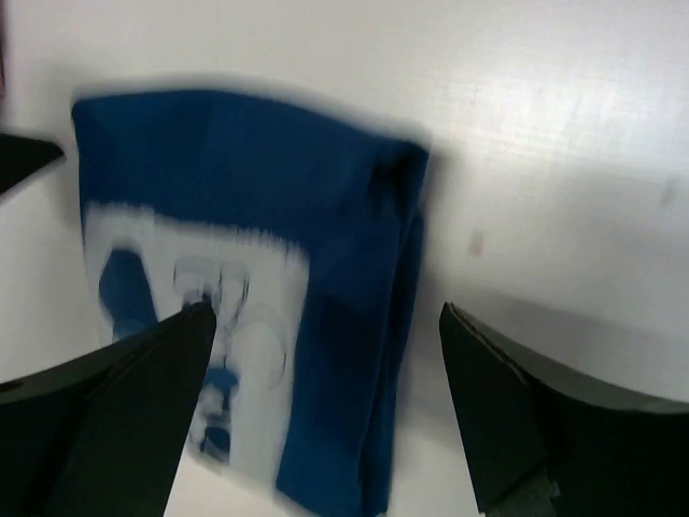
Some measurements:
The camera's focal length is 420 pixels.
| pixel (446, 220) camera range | 195 millimeters |
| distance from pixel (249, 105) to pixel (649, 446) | 224 millimeters |
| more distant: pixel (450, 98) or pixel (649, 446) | pixel (450, 98) |
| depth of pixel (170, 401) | 111 millimeters |
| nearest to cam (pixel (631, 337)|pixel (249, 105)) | pixel (631, 337) |
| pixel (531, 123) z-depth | 171 millimeters |
